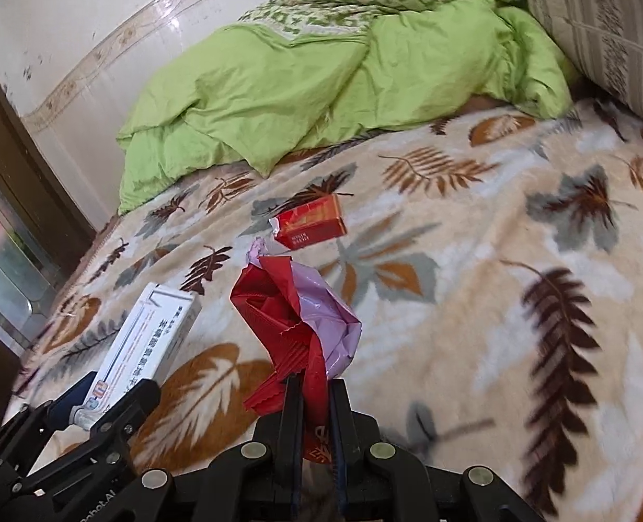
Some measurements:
**For this image, determine the depth of the spot at pixel (x=52, y=195). Give it in m. Leave out the unit.**
0.849

**What depth would a depth sensor at the camera report for the spot at pixel (x=287, y=417), in m? Leave out the unit.**
0.083

**Report the point-to-point distance between the spot at pixel (x=287, y=417) and the spot at pixel (x=290, y=245). Give it in m. Leave out the unit.**
0.272

**As seen in the photo, which lies farther from the camera: the spot at pixel (x=290, y=245) or the spot at pixel (x=203, y=68)?**
spot at pixel (x=203, y=68)

**From the camera, how far is the spot at pixel (x=189, y=136), in m? Leave out the unit.**
0.586

**Tell me the distance between the camera and the spot at pixel (x=379, y=359). Give it in m. Leave out the unit.**
0.208

**Say how far the spot at pixel (x=133, y=111) is from the spot at pixel (x=379, y=359). Give it in m. Leave out the unit.**
0.892

**What distance separates the spot at pixel (x=203, y=68) from the spot at pixel (x=189, y=136), in m? Leave out the unit.**
0.152

